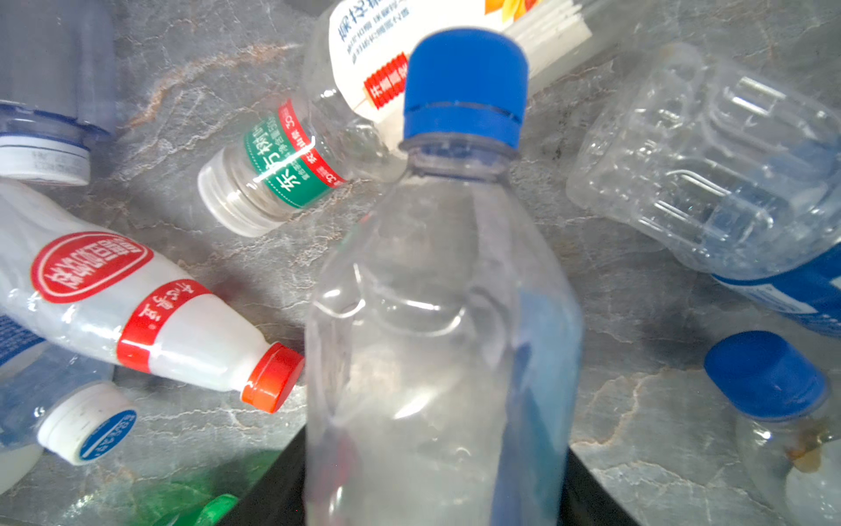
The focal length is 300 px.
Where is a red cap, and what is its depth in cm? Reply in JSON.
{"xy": [267, 389], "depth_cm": 14.8}
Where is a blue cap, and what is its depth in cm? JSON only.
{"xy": [760, 371], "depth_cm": 11.6}
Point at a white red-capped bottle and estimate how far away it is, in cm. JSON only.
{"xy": [92, 289], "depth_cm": 13.5}
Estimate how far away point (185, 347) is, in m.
0.14
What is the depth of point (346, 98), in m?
0.11
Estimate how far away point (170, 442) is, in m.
0.19
